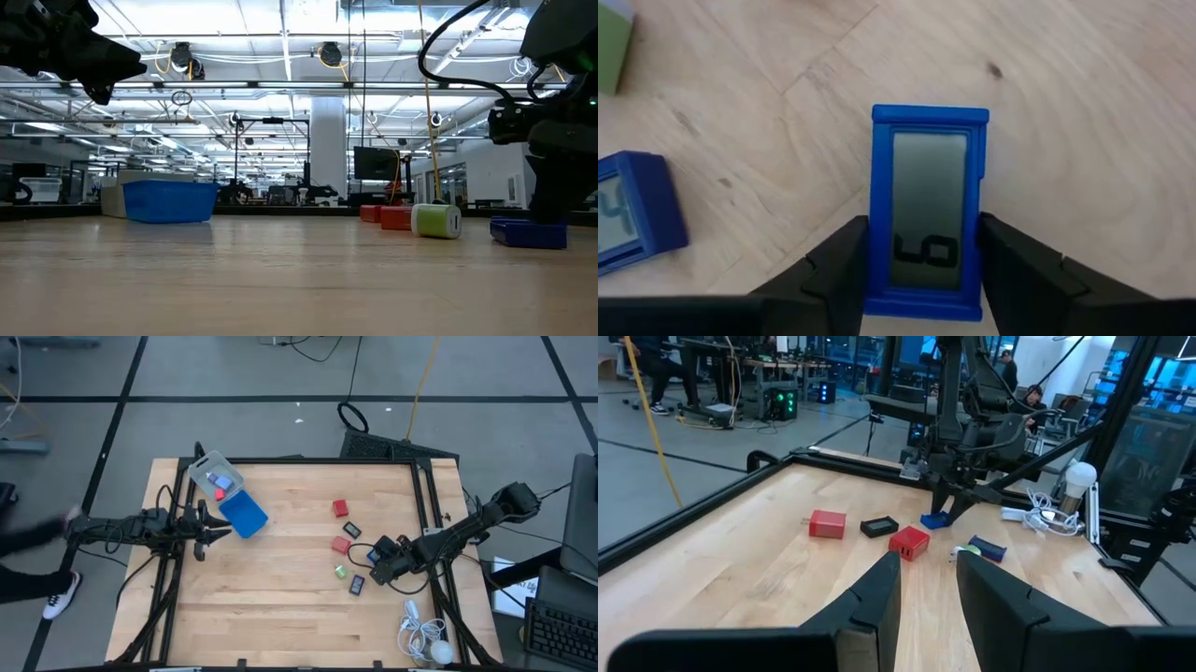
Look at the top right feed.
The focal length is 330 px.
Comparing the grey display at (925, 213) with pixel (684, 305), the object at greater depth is the grey display at (925, 213).
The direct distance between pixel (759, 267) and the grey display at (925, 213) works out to 5 centimeters.
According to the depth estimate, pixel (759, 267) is 10 centimeters from the camera.
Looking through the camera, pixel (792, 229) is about 10 centimeters away.
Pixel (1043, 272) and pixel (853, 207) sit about 5 centimeters from each other.
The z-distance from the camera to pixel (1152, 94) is 9 centimeters.
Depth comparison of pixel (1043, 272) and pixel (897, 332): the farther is pixel (897, 332).
